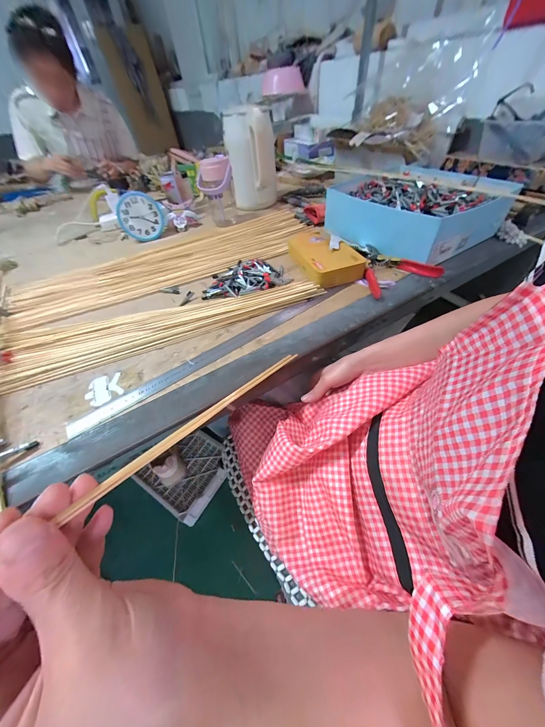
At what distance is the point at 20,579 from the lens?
9.3 centimetres

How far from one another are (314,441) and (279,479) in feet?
0.27

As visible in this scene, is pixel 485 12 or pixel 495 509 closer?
pixel 495 509

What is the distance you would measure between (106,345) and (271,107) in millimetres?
1424

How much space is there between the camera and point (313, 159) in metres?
1.03

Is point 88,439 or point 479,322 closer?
point 479,322

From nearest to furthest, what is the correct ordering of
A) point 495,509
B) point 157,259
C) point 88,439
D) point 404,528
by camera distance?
point 495,509, point 404,528, point 88,439, point 157,259

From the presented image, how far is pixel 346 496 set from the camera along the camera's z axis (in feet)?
1.05

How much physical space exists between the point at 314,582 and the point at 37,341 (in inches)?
23.28

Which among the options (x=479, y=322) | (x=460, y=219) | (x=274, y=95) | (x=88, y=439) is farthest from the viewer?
(x=274, y=95)

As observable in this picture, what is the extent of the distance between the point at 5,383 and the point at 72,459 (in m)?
0.22

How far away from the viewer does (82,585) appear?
0.10 metres

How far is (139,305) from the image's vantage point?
505 millimetres

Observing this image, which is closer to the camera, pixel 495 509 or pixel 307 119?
pixel 495 509

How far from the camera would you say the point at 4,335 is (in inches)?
18.41

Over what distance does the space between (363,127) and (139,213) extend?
2.581ft

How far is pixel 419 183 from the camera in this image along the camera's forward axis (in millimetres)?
603

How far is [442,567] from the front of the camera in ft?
0.83

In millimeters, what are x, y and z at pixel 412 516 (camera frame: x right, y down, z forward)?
(151, 166, 268)

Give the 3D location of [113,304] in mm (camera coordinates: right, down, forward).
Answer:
(-333, -124, 520)

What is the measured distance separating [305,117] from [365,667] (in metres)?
1.80

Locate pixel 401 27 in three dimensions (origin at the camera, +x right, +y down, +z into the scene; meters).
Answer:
(0.464, -1.209, 0.891)

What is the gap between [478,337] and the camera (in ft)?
0.71
